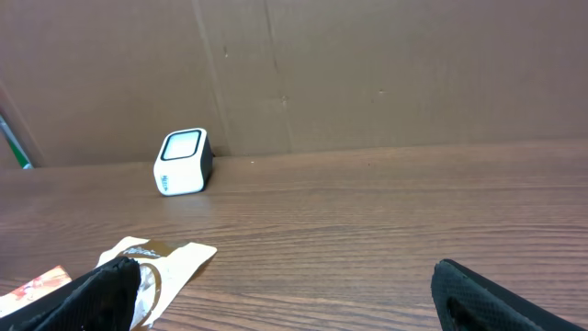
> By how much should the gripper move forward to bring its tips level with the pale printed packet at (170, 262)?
around 0.228 meters
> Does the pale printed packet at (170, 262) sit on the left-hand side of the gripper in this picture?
yes
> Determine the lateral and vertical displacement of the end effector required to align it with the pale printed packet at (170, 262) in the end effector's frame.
left: 0.160 meters; down: 0.208 meters
